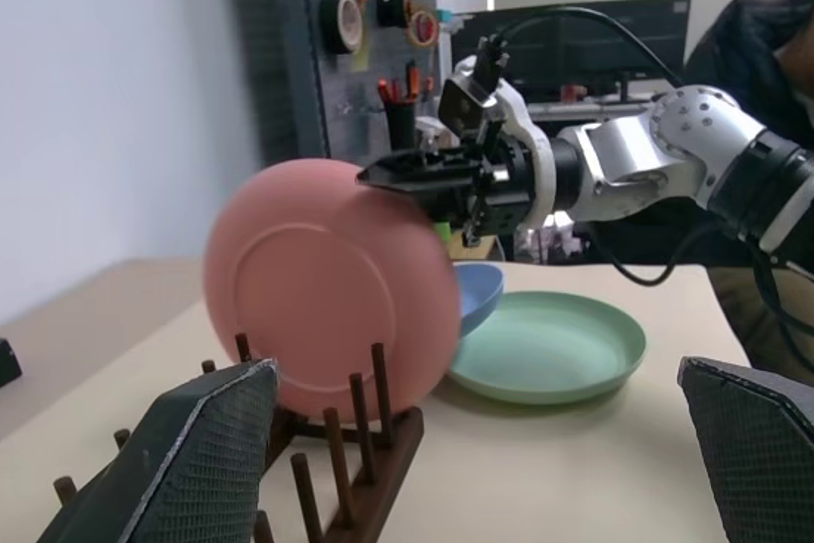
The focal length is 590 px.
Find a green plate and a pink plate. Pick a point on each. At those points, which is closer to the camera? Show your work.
Green plate: at (551, 348), depth: about 53.0 cm
Pink plate: at (326, 267), depth: about 35.7 cm
Compare the depths: 35.7 < 53.0
Closer: pink plate
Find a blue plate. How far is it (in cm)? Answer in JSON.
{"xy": [479, 280], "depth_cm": 55.6}
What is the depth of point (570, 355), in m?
0.515
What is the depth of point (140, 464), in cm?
6.6
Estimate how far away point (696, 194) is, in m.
0.383
